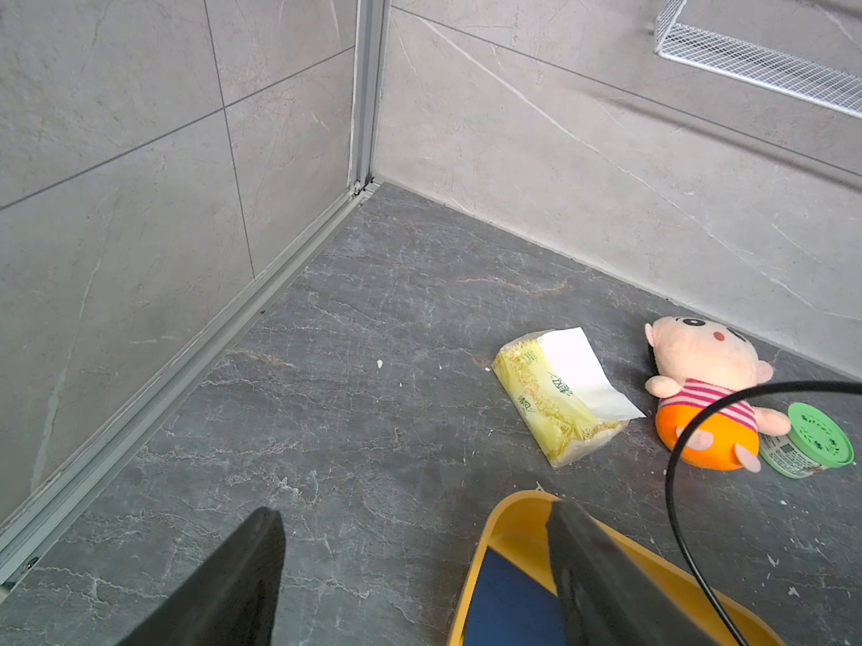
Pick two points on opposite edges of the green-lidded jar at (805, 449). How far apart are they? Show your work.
Actual size ≈ 8.0 cm
Edge pixels: (783, 474), (832, 421)
Size in the image = √((832 - 783)² + (474 - 421)²) = 72 px
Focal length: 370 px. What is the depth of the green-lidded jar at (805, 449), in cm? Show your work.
Distance = focal length × actual size / size in the image = 370 × 8.0 / 72 = 41.1 cm
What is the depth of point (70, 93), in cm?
25.4
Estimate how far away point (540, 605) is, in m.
0.30
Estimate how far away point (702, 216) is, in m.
0.54
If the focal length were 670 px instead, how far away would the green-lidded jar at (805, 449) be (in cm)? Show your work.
Distance = focal length × actual size / size in the image = 670 × 8.0 / 72 = 74.4 cm
